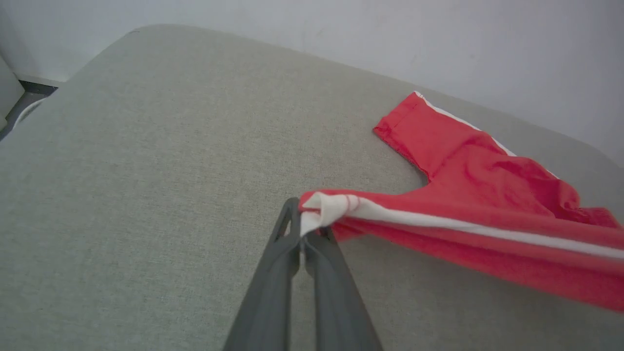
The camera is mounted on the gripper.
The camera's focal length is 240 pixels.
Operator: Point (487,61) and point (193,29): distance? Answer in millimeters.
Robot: 640 millimeters.
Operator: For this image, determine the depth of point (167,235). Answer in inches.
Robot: 7.4 inches.
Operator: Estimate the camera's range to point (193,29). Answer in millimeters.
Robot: 403 millimeters.
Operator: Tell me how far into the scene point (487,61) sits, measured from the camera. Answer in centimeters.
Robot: 55.7 centimeters.
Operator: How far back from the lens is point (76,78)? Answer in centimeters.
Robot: 28.0 centimeters.
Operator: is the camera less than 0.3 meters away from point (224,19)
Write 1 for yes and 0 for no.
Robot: 0
